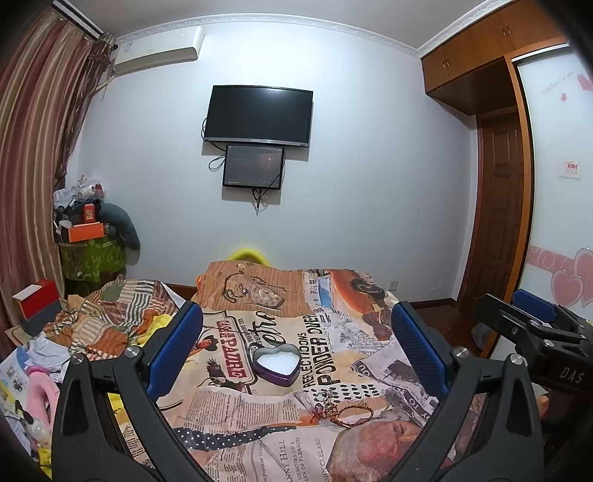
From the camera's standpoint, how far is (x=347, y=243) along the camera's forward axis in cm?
171.5

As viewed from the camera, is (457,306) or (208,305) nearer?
(208,305)

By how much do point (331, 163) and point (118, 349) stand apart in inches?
64.59

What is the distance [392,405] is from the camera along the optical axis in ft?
0.896

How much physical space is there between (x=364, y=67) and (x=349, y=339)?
6.501 ft

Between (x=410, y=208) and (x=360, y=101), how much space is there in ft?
3.193

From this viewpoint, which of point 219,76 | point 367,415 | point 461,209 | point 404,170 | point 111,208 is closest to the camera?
point 367,415

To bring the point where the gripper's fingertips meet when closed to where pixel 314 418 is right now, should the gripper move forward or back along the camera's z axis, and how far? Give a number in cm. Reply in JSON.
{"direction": "forward", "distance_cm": 13.8}

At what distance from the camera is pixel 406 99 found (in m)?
1.549

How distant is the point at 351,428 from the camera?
9.30 inches

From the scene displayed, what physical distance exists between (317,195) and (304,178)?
0.498 feet

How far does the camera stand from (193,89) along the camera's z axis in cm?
133.5

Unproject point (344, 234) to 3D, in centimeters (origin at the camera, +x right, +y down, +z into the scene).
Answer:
(35.4, -3.7, 169.7)

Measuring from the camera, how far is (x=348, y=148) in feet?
5.175

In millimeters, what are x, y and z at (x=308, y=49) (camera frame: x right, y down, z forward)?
(95, -1534, 1376)

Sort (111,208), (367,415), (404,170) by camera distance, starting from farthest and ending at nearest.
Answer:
(404,170)
(111,208)
(367,415)

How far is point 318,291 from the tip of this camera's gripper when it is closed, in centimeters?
83.6

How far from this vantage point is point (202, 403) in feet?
0.929

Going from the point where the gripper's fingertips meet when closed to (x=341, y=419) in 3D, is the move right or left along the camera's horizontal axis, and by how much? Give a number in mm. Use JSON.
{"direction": "right", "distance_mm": 69}

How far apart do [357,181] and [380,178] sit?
201 mm

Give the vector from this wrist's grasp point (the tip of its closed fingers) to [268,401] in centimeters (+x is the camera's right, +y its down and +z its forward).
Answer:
(-5.1, 25.4, 19.7)

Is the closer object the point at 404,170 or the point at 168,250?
the point at 168,250

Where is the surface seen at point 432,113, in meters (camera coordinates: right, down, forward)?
(1.250, -1.159, 1.599)

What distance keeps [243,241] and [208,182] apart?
49.5 cm

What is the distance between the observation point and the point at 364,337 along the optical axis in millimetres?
559

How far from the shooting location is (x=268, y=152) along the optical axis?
4.723 ft

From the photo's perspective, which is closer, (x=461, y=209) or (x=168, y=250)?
(x=168, y=250)
